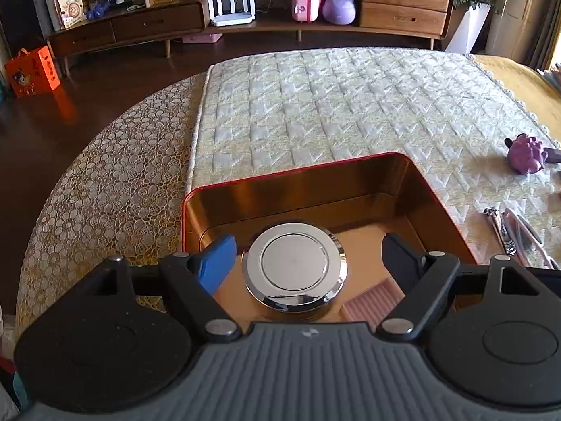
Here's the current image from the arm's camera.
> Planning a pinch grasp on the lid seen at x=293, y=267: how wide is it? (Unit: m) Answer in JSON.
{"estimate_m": 0.07}
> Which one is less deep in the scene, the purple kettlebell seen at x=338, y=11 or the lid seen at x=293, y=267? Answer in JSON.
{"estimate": "lid"}
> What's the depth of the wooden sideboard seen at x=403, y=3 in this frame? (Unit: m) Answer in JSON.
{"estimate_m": 1.38}
